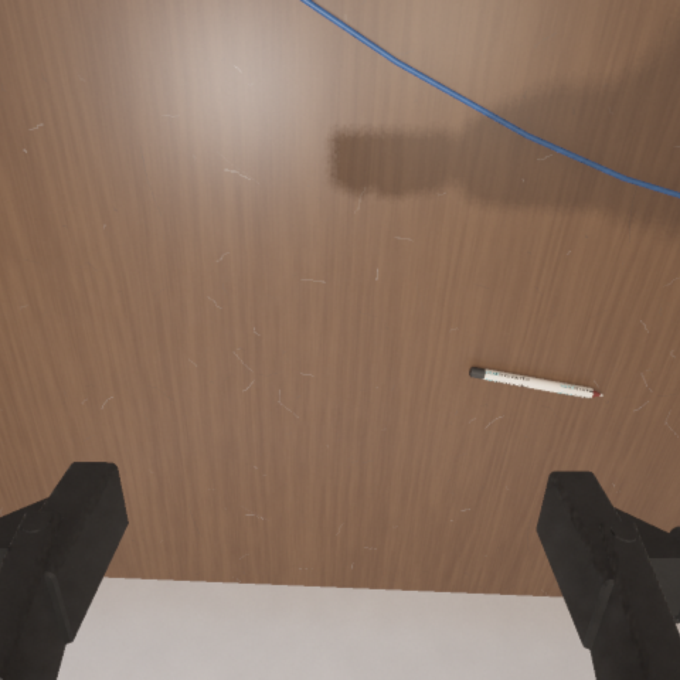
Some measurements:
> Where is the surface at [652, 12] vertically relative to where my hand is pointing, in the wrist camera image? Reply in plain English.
From the hand camera's perspective, the surface at [652, 12] is offset from the gripper centerline by 0.108 metres up.
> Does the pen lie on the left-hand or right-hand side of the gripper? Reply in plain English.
Relative to the gripper, the pen is on the right.
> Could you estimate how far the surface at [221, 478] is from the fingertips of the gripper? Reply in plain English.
The distance from the fingertips to the surface at [221, 478] is 0.352 metres.
